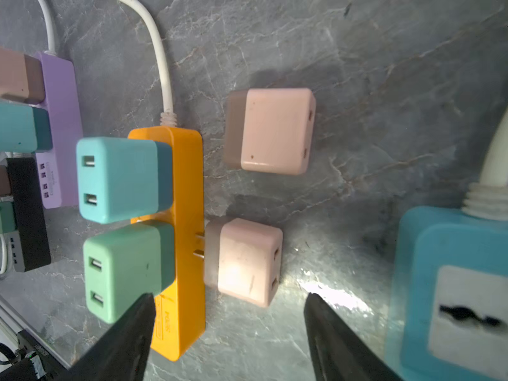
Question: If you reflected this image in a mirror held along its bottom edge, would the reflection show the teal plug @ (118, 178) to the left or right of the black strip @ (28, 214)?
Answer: right

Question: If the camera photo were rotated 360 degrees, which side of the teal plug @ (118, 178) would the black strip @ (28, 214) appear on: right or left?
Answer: left

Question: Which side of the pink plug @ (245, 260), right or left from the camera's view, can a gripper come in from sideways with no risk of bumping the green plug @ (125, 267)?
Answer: right

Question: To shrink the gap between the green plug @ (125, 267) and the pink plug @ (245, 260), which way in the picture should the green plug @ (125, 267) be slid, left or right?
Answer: right

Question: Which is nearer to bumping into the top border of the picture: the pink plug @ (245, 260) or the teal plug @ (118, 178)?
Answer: the teal plug

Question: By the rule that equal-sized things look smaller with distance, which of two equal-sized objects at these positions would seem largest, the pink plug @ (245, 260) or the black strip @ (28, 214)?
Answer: the pink plug

